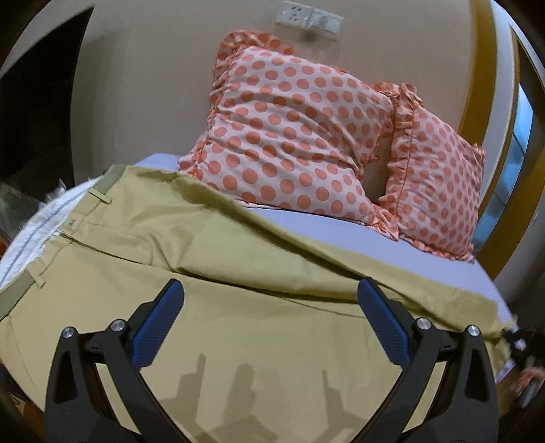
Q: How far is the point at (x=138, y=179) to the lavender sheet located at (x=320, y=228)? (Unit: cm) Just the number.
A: 35.7
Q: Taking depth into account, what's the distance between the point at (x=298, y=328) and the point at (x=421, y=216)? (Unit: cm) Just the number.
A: 43.8
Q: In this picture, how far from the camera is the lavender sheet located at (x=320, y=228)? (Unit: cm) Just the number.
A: 38.5
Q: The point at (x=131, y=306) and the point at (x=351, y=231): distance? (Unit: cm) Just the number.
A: 39.3
